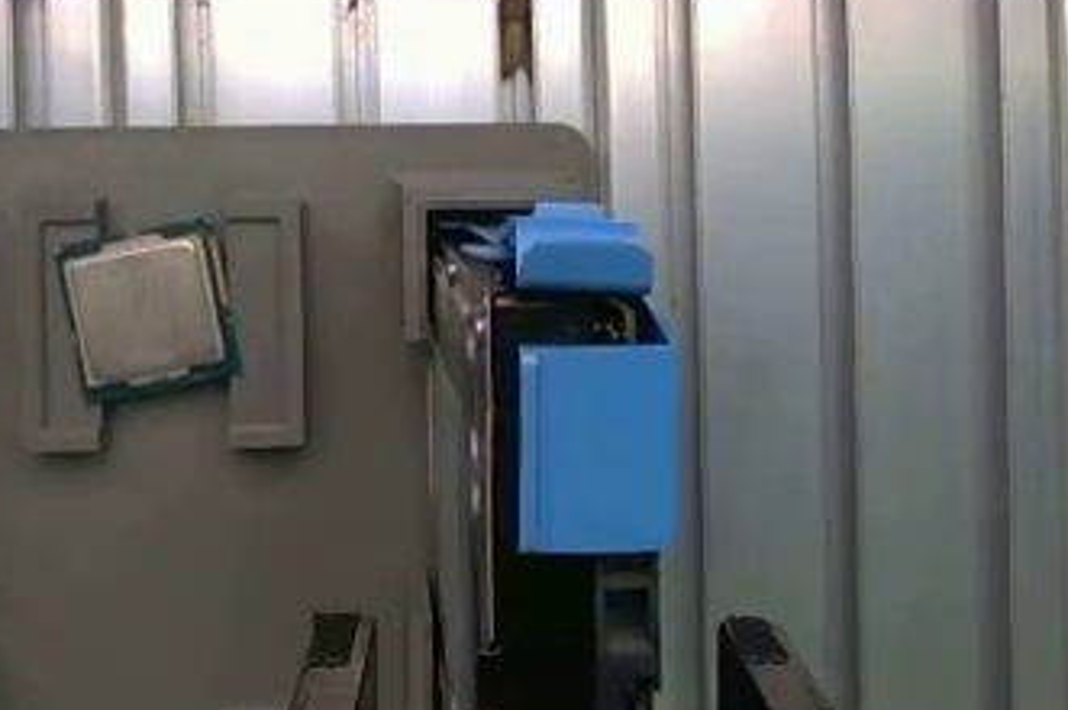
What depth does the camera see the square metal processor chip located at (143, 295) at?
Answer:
0.293 m
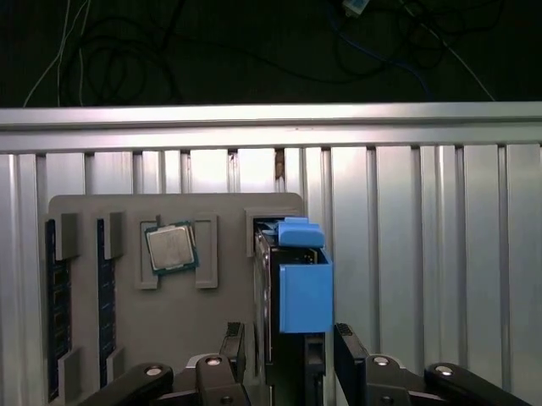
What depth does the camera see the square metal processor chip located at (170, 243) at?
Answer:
0.261 m
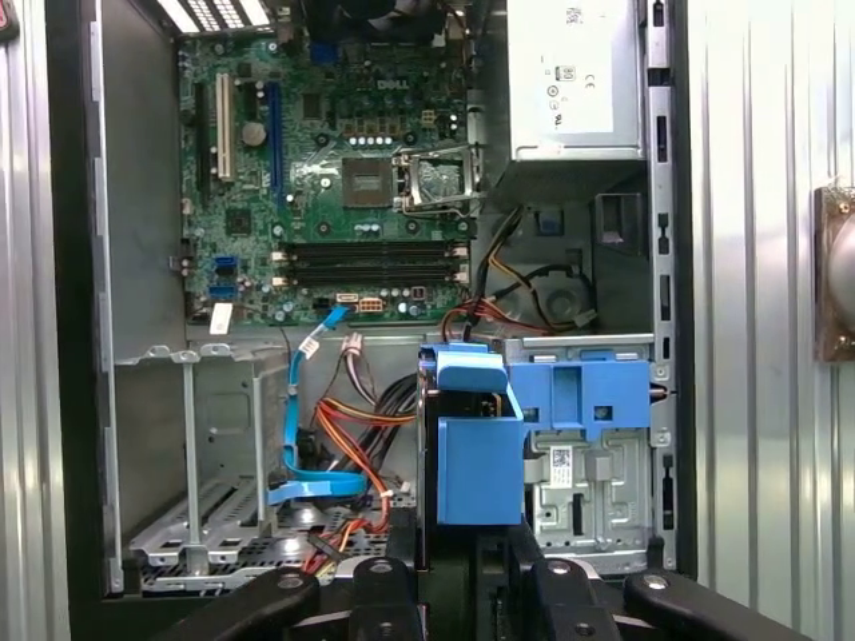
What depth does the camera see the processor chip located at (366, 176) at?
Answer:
0.446 m
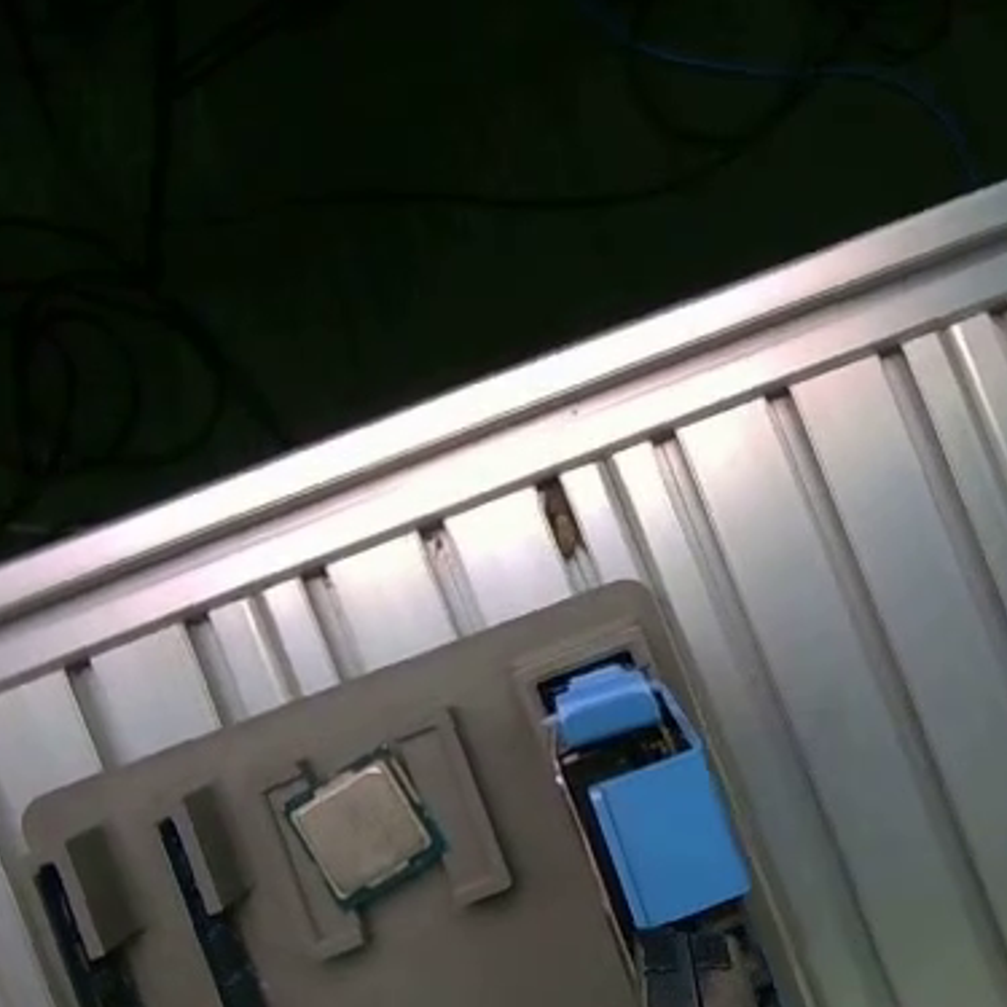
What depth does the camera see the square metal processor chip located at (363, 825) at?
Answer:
0.314 m
